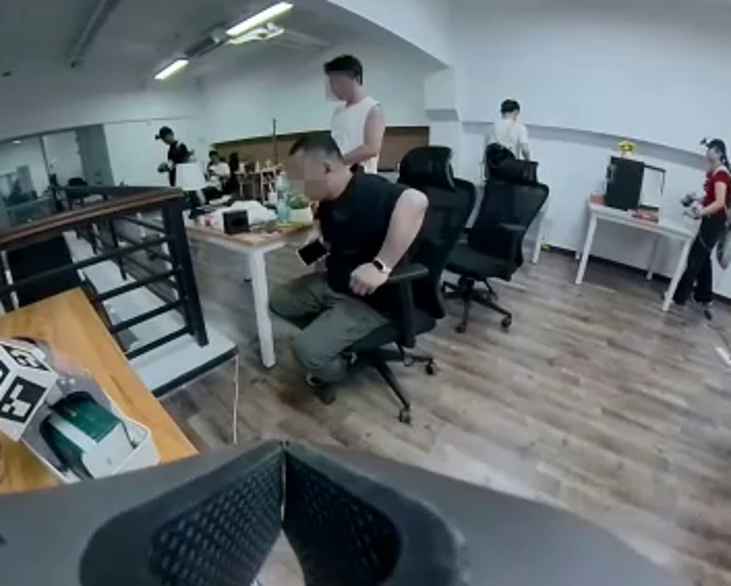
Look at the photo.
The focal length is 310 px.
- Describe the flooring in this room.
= The floor has a brownish-grey wood-plank look.
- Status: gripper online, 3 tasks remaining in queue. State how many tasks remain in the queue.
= There are 3 tasks remaining in the queue.
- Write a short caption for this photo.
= People in a busy open-plan workspace
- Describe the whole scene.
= Several people are spread around a bright room with white walls, desks and black office chairs. A man in a dark top sits in one of the chairs near a cluttered white-legged table, while others stand in the background. A railing and part of a wooden surface are on the left, and a dark mesh-patterned object fills the bottom edge.
- Is it the case that the point @ <92, 421> is closer to the camera than the point at <330, 398>? Reply YES or NO.
= YES
- Using depth, how far is the point at <322, 295> from the point @ <92, 421>? Answer in metres. Leave out the unit.
= 1.15
